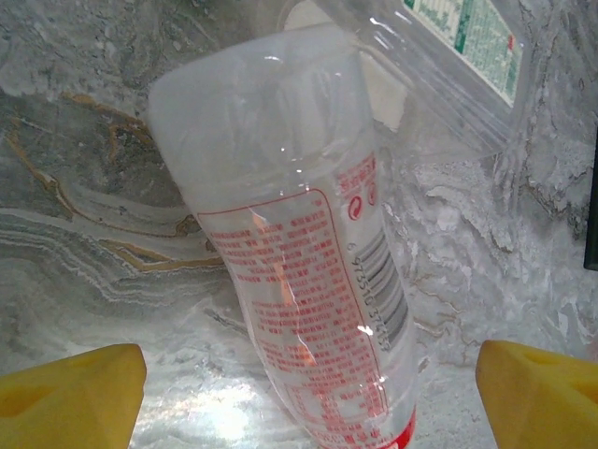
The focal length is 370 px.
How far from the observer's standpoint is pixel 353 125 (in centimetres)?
9.2

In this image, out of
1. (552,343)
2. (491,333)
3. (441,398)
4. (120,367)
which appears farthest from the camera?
(552,343)

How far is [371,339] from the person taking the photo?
0.353 ft

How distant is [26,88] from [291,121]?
75 mm

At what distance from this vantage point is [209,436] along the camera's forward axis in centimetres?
13.6

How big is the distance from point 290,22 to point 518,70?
93 mm

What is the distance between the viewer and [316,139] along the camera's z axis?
8.7 cm

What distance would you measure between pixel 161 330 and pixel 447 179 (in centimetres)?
17.9

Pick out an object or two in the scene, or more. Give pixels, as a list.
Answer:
- clear red-print bottle [299,263]

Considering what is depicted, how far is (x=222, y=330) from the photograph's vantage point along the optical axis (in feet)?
0.449

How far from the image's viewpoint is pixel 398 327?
11.4 centimetres

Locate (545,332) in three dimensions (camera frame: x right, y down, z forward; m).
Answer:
(0.219, 0.097, 0.328)

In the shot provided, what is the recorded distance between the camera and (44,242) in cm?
10.2

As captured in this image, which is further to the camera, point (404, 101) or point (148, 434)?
point (404, 101)

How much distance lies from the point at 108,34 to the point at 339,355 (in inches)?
4.64

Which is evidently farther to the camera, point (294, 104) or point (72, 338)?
point (72, 338)

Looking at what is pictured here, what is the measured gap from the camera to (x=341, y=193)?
0.092 metres

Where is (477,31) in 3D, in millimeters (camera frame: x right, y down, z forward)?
(60, -66, 124)
